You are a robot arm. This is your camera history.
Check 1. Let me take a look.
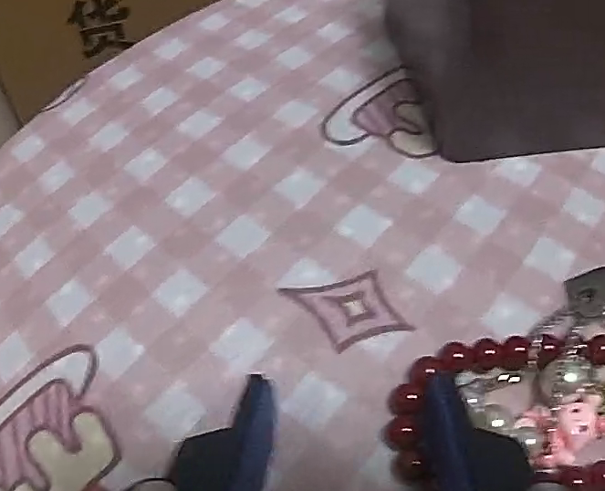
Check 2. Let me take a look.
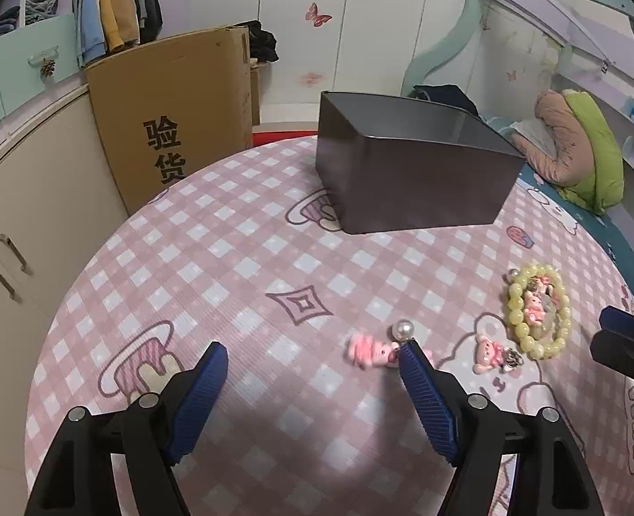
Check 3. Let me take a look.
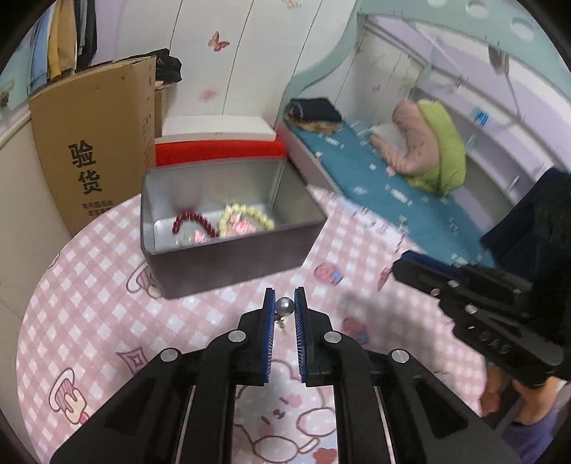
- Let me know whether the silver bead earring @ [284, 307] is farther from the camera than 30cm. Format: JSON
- {"value": false}
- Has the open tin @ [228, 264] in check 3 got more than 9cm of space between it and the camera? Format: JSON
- {"value": true}
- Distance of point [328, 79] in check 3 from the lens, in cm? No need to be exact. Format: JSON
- {"value_cm": 124}
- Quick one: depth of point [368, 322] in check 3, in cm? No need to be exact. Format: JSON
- {"value_cm": 20}
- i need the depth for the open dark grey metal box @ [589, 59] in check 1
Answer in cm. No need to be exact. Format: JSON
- {"value_cm": 14}
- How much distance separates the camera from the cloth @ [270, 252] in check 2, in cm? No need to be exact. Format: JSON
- {"value_cm": 17}
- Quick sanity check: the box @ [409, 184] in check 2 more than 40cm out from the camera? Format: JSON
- {"value": false}
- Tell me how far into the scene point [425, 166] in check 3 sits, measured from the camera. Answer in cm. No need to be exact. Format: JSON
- {"value_cm": 111}
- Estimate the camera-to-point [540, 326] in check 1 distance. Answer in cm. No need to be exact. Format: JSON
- {"value_cm": 14}
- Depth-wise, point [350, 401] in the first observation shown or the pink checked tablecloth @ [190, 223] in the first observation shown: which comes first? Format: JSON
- {"value": "point [350, 401] in the first observation shown"}
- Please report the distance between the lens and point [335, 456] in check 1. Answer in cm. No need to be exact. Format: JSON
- {"value_cm": 12}
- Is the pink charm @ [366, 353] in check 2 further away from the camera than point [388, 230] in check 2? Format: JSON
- {"value": false}
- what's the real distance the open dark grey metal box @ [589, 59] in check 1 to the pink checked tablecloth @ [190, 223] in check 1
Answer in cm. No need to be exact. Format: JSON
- {"value_cm": 13}
